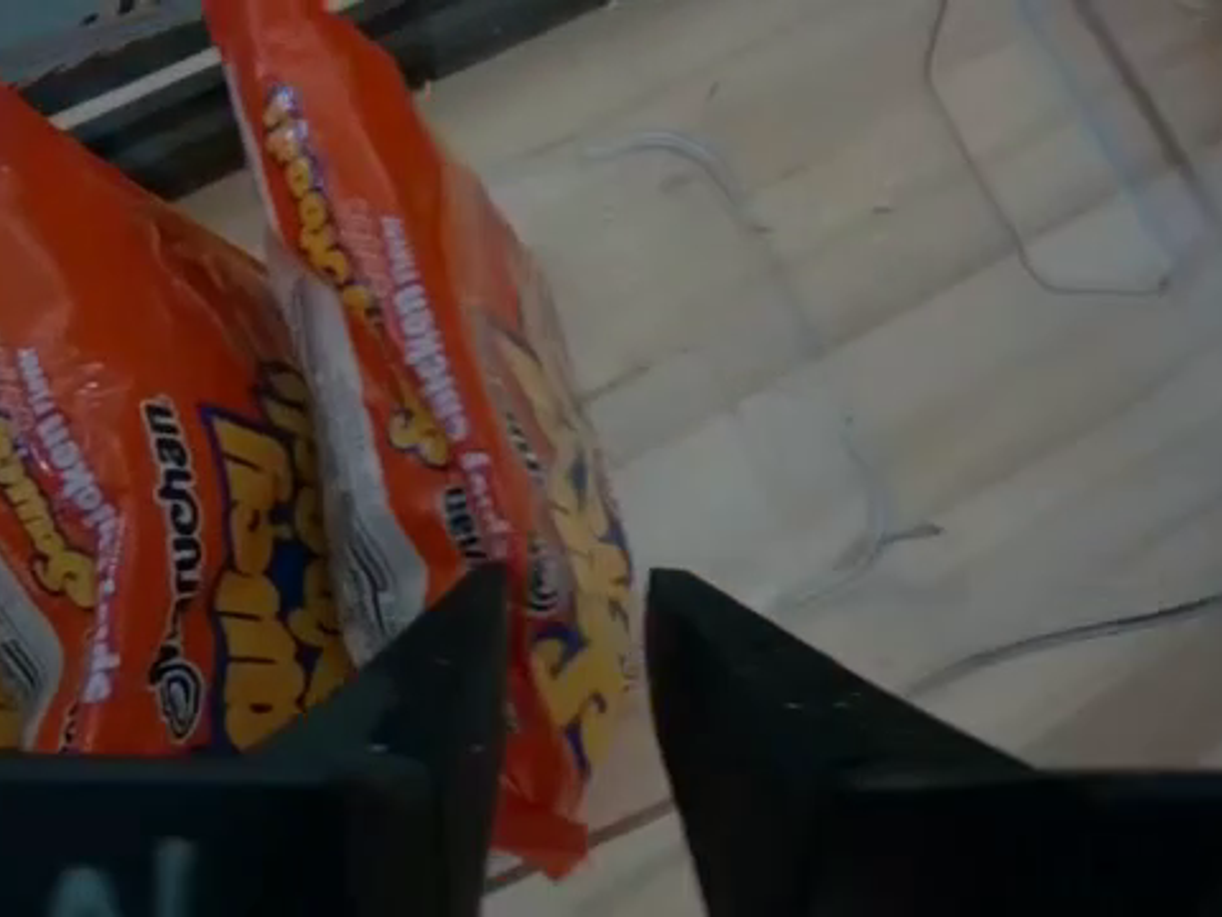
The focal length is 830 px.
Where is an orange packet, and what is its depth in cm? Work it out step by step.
Position in the image: (90, 327)
Edge pixels: (21, 100), (220, 745)
Size in pixels = sqrt((220 - 21)^2 + (745 - 100)^2) = 675 px
Real size: about 10.1 cm
Distance = focal length * real size / size in pixels = 830 * 10.1 / 675 = 12.4 cm
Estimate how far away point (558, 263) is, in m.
0.23
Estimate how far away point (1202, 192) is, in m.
0.26
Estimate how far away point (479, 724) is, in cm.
7.4
